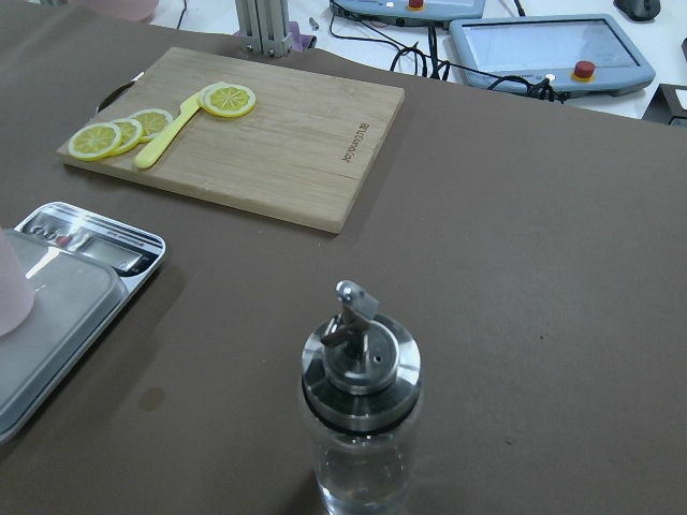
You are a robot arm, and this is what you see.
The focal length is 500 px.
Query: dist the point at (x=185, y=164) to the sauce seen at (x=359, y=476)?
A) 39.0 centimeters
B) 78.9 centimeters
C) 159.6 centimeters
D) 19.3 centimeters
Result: A)
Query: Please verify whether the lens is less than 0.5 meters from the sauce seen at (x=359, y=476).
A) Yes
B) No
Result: A)
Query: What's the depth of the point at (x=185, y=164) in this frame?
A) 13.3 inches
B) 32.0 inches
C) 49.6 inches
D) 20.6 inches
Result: D)
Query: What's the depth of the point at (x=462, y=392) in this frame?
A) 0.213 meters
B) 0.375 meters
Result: B)
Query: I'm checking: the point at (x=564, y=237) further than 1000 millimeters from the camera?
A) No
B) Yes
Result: A)
